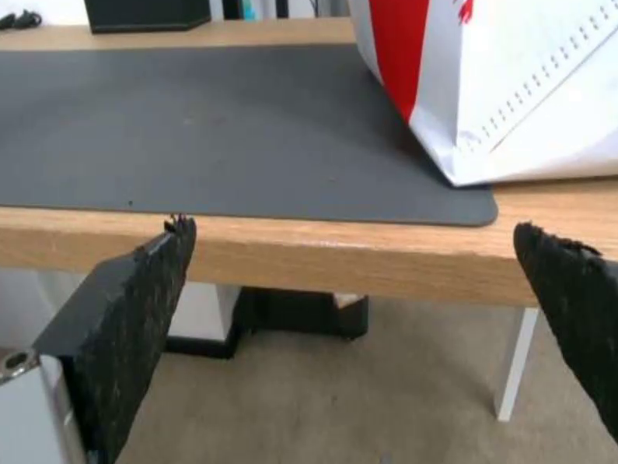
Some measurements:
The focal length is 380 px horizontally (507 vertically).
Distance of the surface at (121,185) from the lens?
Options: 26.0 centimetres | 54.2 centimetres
26.0 centimetres

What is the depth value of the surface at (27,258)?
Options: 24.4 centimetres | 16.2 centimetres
24.4 centimetres

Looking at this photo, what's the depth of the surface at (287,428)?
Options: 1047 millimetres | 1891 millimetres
1047 millimetres

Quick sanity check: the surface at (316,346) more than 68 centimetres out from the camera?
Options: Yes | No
Yes

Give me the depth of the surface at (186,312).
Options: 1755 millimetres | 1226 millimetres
1226 millimetres

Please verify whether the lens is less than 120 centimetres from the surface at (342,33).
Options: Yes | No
Yes

